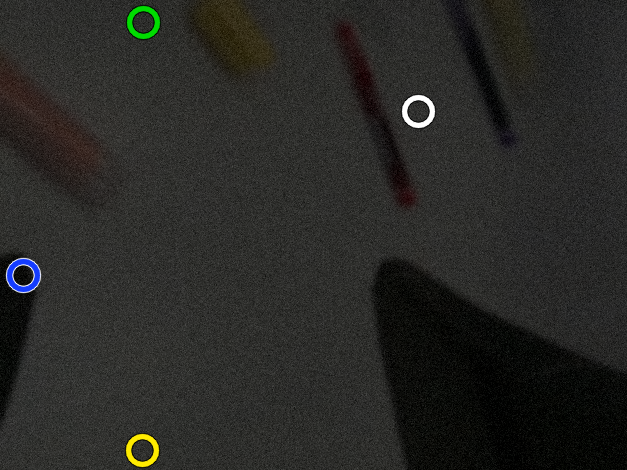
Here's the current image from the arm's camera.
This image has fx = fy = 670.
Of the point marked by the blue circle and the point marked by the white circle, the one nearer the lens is the point marked by the blue circle.
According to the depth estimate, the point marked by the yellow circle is 0.300 metres from the camera.
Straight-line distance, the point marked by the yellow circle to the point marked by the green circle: 0.198 metres.
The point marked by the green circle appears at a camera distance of 0.306 metres.
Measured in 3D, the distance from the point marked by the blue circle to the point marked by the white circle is 0.324 metres.
